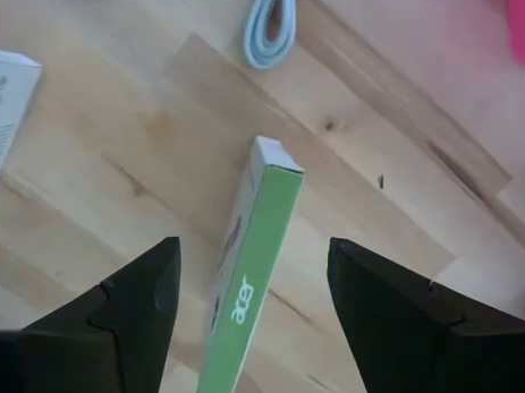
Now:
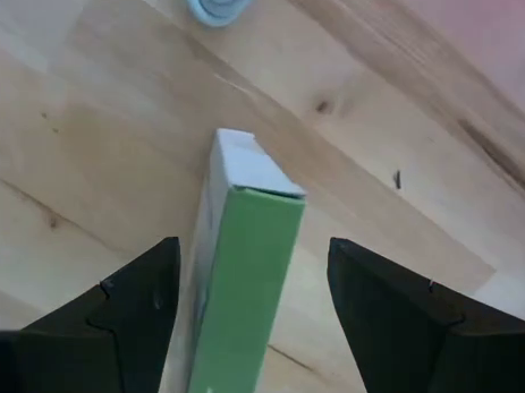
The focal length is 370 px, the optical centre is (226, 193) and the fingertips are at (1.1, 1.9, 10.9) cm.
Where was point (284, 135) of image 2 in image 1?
[301, 143]
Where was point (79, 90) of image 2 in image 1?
[168, 105]
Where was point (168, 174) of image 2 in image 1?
[219, 166]
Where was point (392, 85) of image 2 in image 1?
[379, 114]
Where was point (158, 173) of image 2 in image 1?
[213, 164]
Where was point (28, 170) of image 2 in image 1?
[127, 155]
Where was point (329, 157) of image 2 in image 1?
[332, 162]
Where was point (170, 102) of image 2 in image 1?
[227, 116]
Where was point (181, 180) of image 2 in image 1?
[228, 171]
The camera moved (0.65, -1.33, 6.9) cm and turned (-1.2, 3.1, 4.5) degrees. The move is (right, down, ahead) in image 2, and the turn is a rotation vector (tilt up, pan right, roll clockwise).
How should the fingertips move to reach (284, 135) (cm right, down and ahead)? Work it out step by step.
Match in image 1: (301, 143)
Lens distortion: small
With the camera's turn undone = (301, 143) rotated by (1.2, -3.1, -4.5) degrees = (276, 131)
Parallax in x = 276 − 284 = -8 px, too small to triangulate
Estimated depth ≈ 15.1 cm
Right of the camera = (x − centre x) × depth / focal length = (284 − 226) × 15.1 / 370 = 2.4 cm
Down from the camera = (y − centre y) × depth / focal length = (135 − 193) × 15.1 / 370 = -2.4 cm
From the fingertips = (right, down, depth) − fingertips = (2.4, -2.4, 15.1) − (1.1, 1.9, 10.9) = (1.3, -4.3, 4.2) cm
Is that point where the fingertips would close? no
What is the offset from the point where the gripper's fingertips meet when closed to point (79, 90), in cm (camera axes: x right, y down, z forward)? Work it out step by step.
Match in image 1: (168, 105)
Lens distortion: small
With the camera's turn undone = (168, 105) rotated by (1.2, -3.1, -4.5) degrees = (140, 102)
Parallax in x = 140 − 79 = 61 px
Pixels from centre = 140 − 226 = -86 px
Depth = (focal length × move right − pixels from centre × move ahead) / parallax = (370 × 0.65 − (-86) × 6.9) / 61 = (240.5 − (-593.4)) / 61 = 833.9 / 61 = 13.7 cm
Right of the camera = (x − centre x) × depth / focal length = (79 − 226) × 13.7 / 370 = -5.4 cm
Down from the camera = (y − centre y) × depth / focal length = (90 − 193) × 13.7 / 370 = -3.8 cm
From the fingertips = (right, down, depth) − fingertips = (-5.4, -3.8, 13.7) − (1.1, 1.9, 10.9) = (-6.5, -5.7, 2.8) cm
Is that point where the fingertips would close? no
